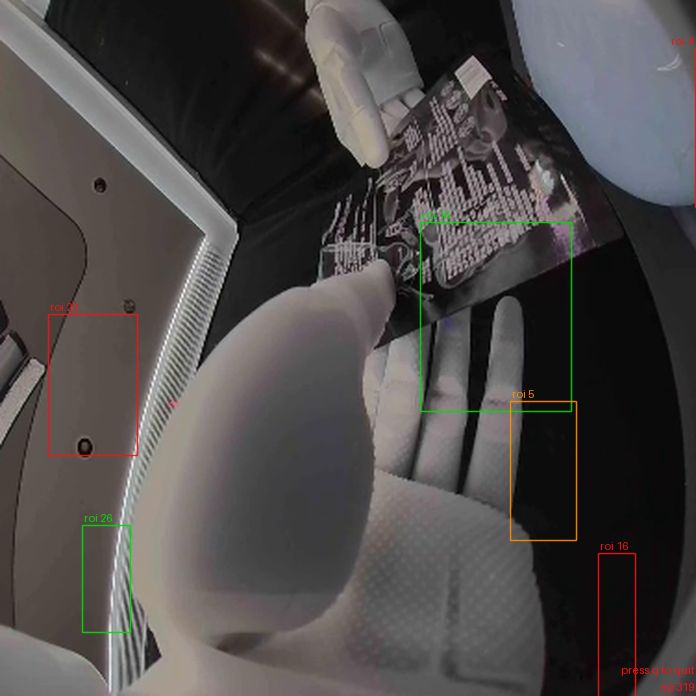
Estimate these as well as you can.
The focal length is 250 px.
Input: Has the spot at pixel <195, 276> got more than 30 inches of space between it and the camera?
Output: Yes.
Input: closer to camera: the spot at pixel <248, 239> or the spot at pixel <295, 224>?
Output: spot at pixel <295, 224>
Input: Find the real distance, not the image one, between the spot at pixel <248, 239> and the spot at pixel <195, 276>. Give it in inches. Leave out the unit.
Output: 14.4
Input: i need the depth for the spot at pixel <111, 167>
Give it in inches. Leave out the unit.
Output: 31.4
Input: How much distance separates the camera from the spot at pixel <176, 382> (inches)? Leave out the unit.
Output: 42.9
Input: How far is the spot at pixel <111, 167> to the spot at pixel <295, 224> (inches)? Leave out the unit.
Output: 42.0
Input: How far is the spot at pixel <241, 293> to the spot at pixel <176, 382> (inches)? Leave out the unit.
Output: 20.1
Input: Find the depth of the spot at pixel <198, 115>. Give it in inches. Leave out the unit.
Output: 37.6
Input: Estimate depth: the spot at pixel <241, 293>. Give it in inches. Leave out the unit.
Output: 47.2
